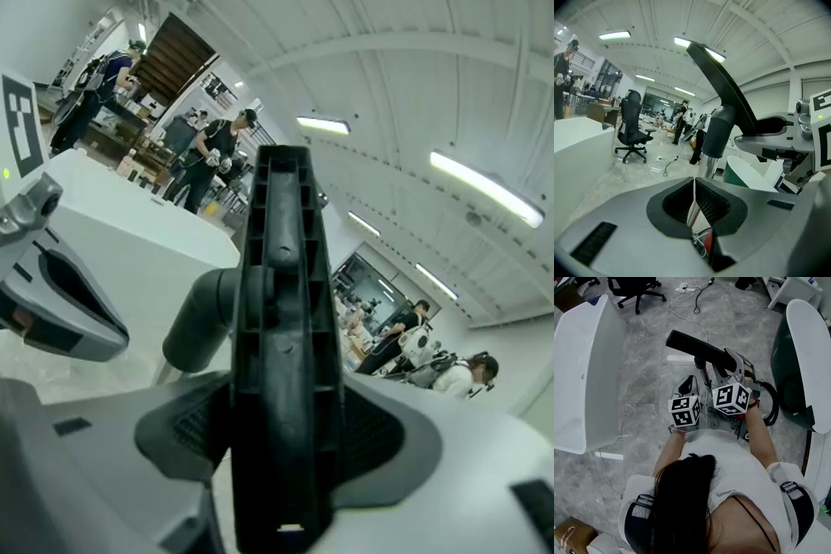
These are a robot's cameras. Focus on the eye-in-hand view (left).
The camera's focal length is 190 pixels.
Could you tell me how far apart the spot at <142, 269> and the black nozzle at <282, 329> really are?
roughly 106 cm
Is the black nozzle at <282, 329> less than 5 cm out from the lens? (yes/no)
no
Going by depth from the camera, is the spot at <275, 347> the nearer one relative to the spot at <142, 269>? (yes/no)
yes
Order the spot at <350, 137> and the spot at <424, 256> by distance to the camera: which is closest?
the spot at <350, 137>
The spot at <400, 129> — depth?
roughly 164 cm
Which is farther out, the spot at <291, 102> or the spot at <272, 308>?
the spot at <291, 102>
